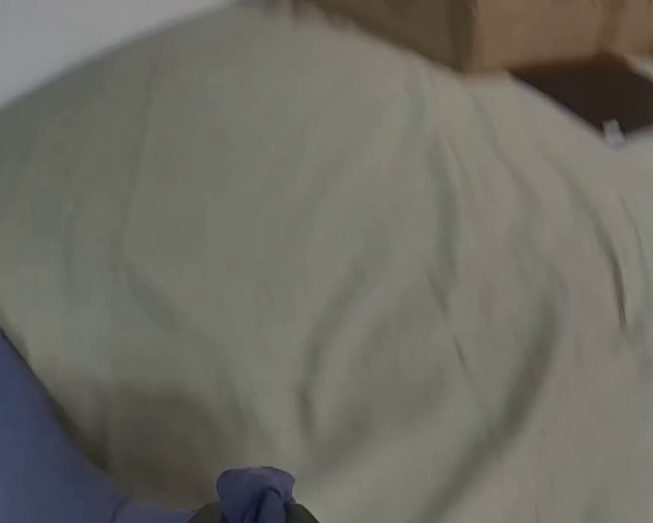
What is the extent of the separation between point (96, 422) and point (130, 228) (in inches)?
6.92

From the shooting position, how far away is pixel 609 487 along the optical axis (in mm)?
181

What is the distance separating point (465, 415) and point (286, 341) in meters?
0.11

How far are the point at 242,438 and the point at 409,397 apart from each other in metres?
0.10

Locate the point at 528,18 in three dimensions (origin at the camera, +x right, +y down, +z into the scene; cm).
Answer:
(25.4, -30.0, 43.8)

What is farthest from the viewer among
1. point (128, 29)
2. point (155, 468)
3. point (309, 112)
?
point (128, 29)

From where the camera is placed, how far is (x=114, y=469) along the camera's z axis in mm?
203

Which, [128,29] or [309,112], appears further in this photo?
[128,29]

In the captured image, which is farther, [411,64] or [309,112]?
[411,64]

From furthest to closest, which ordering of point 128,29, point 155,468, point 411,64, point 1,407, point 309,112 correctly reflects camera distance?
point 128,29 → point 411,64 → point 309,112 → point 1,407 → point 155,468

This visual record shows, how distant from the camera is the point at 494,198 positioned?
32.5 cm

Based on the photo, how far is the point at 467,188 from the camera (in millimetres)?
334

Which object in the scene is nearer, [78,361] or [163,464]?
[163,464]

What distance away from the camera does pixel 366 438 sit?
0.693 ft

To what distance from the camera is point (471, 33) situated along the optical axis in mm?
432

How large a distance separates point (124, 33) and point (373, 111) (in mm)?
663

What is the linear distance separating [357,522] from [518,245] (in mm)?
216

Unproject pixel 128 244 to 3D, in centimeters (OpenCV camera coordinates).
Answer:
(-16.3, -1.8, 32.5)

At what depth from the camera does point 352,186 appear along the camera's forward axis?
344 millimetres

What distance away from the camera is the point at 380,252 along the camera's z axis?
0.29m

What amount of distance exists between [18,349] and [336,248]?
259 millimetres

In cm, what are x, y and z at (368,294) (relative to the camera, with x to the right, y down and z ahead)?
(2.7, 2.1, 27.2)

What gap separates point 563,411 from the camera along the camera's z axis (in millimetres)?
212
